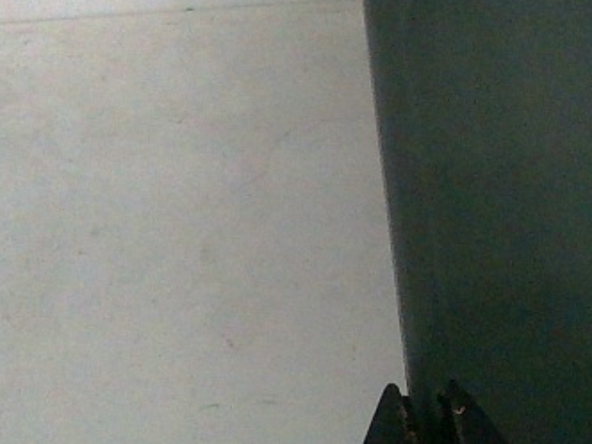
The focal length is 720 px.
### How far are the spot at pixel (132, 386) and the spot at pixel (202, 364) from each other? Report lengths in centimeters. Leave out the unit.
2.1

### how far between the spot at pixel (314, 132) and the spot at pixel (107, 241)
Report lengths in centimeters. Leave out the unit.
8.6

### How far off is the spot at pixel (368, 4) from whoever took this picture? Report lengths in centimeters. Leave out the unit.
16.3

